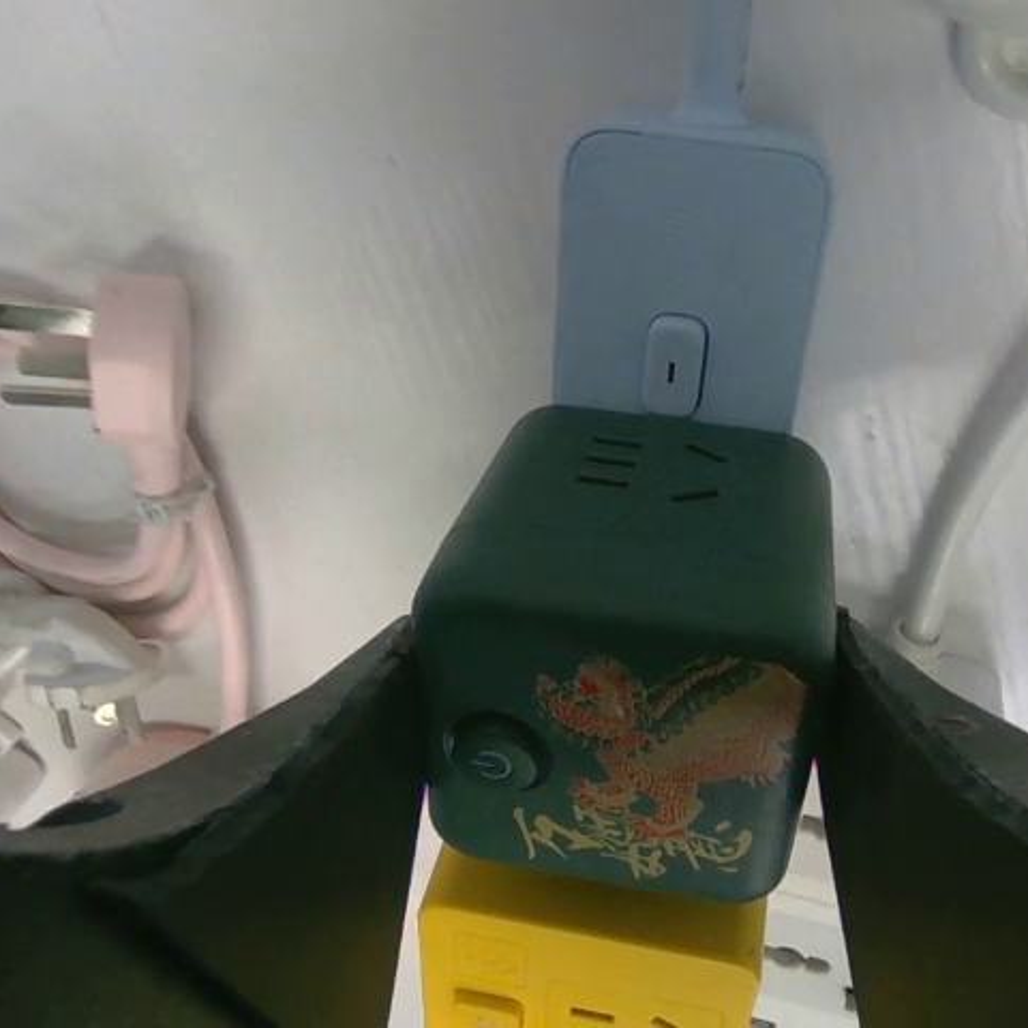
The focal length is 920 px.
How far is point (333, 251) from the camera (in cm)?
19.6
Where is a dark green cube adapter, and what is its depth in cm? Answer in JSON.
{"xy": [622, 611], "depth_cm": 11.7}
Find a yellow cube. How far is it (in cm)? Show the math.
Position in the image: (560, 951)
Edges: (420, 936), (761, 936)
Apparent span = 761 − 420 = 341 px
Real span ≈ 5.8 cm
Distance = focal length × real span ÷ apparent span = 920 × 5.8 ÷ 341 = 15.6 cm
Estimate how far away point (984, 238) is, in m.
0.16
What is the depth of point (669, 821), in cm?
13.1
